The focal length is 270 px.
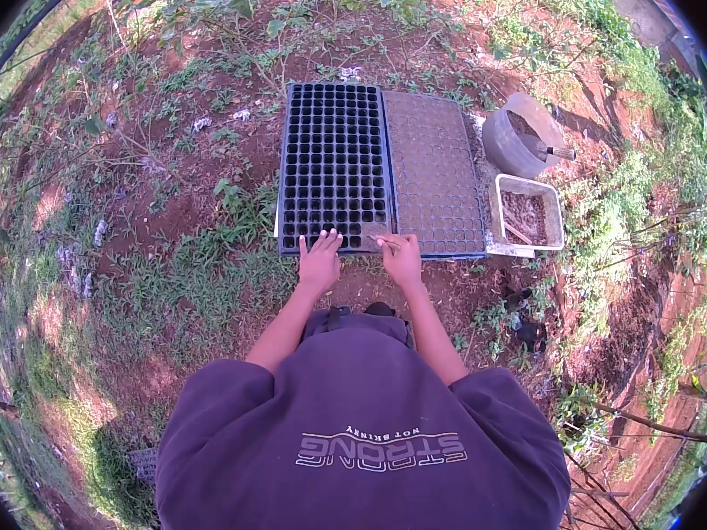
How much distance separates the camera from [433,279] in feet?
4.874

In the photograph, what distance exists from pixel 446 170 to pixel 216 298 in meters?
1.277

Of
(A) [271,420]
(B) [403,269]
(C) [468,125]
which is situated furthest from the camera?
(C) [468,125]

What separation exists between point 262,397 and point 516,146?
2.668 feet

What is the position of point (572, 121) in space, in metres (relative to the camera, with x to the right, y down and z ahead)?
(2.379, -1.553, 1.890)

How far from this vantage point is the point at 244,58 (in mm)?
1488

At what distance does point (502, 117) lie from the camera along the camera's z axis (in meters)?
0.610

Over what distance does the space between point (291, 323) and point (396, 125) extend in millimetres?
612

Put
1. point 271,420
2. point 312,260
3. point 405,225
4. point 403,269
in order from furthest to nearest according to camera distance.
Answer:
1. point 405,225
2. point 312,260
3. point 403,269
4. point 271,420

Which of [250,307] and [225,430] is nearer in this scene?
[225,430]

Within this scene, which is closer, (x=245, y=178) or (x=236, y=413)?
(x=236, y=413)

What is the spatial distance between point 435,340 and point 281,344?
0.259 meters

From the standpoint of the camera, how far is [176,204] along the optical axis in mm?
1310

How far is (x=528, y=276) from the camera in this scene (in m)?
1.417

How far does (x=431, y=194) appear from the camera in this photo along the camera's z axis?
2.269ft

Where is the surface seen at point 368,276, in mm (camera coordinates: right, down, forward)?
(78, 60, 1432)

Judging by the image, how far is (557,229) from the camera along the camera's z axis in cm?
72.8

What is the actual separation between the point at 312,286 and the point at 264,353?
17.2 centimetres

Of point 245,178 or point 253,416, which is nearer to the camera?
point 253,416

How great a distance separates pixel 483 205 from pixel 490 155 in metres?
0.164

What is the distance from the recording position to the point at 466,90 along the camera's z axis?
1612mm

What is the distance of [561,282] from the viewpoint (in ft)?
4.737

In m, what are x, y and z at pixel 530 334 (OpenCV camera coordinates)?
(1.022, 0.397, 1.284)
